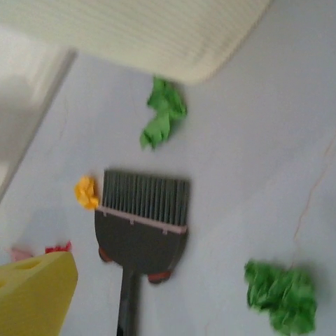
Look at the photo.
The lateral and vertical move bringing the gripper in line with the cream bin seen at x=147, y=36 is 48 mm to the left and 69 mm up.
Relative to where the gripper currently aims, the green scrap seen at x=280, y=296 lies 56 mm to the right and 121 mm down.
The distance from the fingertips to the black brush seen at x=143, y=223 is 240 mm.
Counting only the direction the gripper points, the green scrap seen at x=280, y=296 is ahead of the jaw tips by 82 mm.
